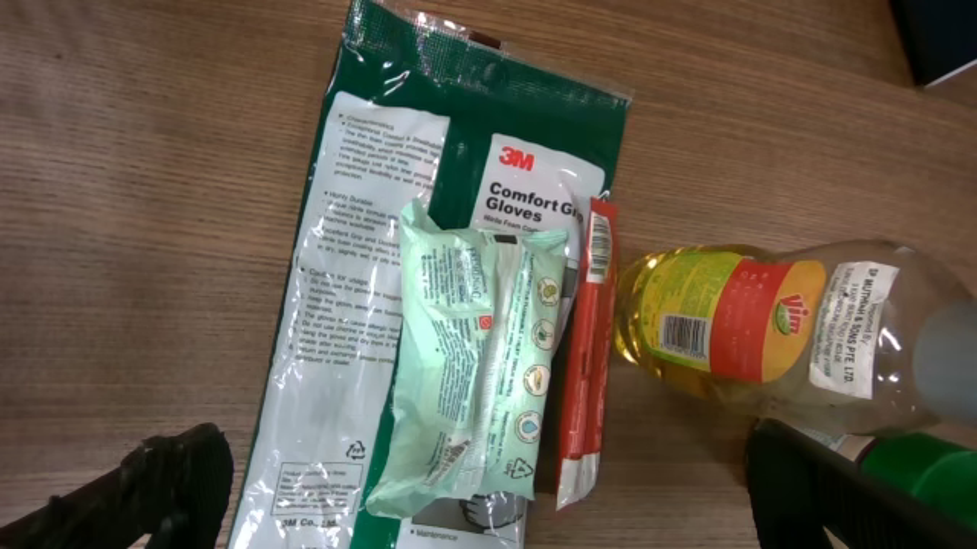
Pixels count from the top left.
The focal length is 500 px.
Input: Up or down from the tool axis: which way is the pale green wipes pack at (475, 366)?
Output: Go down.
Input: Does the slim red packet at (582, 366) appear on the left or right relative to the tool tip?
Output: Hmm, right.
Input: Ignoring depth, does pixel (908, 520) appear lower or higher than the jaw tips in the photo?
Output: Pixel (908, 520) is lower in the photo.
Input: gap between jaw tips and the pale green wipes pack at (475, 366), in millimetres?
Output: I'd put it at 96 mm.
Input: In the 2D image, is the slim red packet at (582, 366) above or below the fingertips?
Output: In the 2D image, the slim red packet at (582, 366) is above the fingertips.
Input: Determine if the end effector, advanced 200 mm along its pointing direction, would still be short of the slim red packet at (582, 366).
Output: No
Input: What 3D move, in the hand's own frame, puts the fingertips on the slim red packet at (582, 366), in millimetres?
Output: Shift 43 mm to the right, 67 mm down and 118 mm forward.
